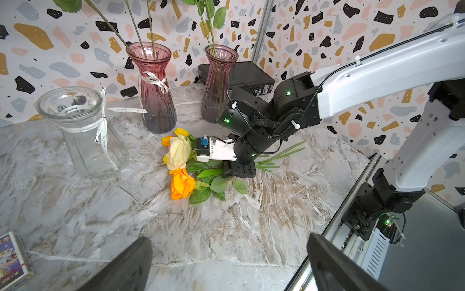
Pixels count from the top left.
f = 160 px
Swiping the orange bloom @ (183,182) toward the gripper: left or right, from the camera's view?
A: right
B: left
A
Is the gripper's left side, from the camera's view, the side facing the orange bloom?
A: yes
B: no
A
